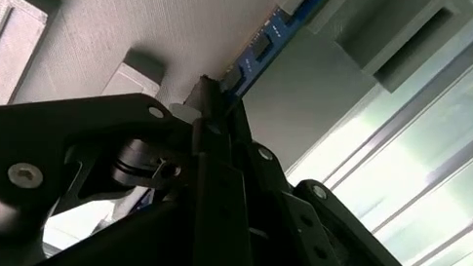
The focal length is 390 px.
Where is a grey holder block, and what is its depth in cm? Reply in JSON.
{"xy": [423, 16], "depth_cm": 11.8}
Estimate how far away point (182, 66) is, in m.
0.154
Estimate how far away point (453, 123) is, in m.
0.170
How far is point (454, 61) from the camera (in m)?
0.156
